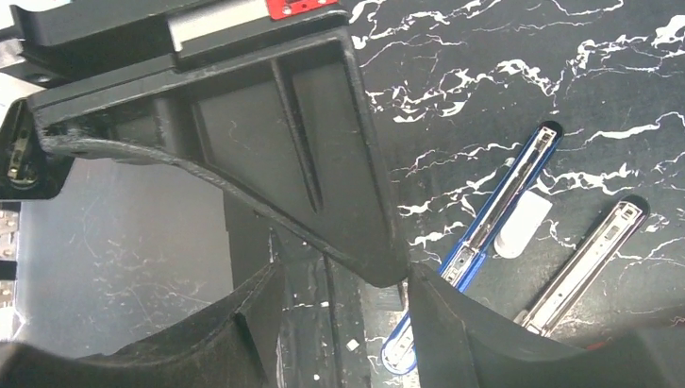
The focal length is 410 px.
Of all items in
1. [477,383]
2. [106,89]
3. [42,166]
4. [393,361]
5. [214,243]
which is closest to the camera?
[477,383]

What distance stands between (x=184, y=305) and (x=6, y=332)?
0.329m

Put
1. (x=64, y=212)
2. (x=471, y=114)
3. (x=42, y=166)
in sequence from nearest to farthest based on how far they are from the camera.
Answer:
1. (x=42, y=166)
2. (x=471, y=114)
3. (x=64, y=212)

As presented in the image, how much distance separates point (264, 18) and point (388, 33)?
413 mm

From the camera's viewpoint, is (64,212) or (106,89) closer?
(106,89)

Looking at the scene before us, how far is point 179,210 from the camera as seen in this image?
0.543m

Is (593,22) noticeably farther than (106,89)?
Yes

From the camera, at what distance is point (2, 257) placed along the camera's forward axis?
0.637m

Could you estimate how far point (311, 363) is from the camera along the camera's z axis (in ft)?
1.448

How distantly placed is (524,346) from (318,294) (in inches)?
15.69

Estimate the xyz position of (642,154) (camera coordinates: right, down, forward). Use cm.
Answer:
(28.0, -3.7, 37.4)

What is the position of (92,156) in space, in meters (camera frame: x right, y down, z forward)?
(-0.085, -0.013, 0.140)

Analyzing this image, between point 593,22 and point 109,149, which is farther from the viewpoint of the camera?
point 593,22

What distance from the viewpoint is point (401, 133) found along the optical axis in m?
0.461

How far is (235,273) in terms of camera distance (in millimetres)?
492

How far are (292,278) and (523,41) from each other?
0.364 metres

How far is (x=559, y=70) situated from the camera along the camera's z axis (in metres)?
0.417

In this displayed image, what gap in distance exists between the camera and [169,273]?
527 millimetres

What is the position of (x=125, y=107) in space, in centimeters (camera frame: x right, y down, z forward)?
(-6.7, -2.6, 12.6)

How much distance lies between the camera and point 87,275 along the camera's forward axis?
0.577m

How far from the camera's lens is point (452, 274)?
0.386m

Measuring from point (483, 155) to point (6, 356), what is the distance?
43.2cm

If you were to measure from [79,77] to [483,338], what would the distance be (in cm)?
13.7
